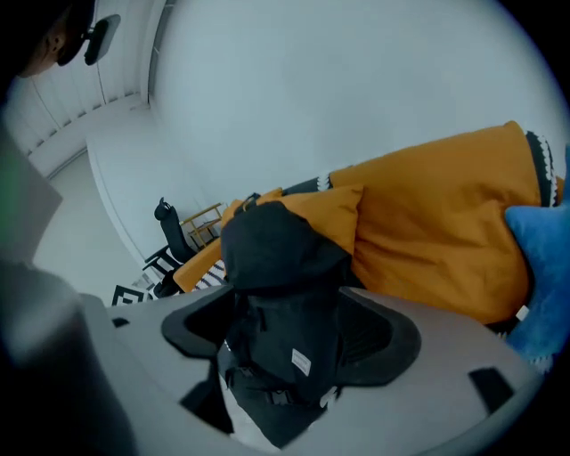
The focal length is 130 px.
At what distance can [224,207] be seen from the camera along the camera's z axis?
1.138 metres

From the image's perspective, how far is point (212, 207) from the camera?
1017 millimetres

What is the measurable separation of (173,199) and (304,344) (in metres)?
1.797

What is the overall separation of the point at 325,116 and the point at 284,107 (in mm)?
162

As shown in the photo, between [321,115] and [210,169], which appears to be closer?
[321,115]

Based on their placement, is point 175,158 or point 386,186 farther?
point 175,158

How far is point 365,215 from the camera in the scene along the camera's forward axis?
26.6cm

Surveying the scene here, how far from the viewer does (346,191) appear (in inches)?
10.11

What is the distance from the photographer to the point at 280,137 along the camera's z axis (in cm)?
48.3

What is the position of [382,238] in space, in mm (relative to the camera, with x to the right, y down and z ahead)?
(202, 28, 243)

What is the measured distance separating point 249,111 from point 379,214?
635 mm

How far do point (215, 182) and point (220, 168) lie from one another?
193mm

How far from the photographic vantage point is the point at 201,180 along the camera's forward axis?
112.4 cm

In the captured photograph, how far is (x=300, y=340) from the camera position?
21.2 centimetres

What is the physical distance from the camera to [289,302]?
242 millimetres

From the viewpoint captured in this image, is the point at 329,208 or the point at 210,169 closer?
the point at 329,208

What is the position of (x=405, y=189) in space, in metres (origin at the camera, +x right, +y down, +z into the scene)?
(0.224, -0.066, 0.197)

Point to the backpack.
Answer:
[276, 266]
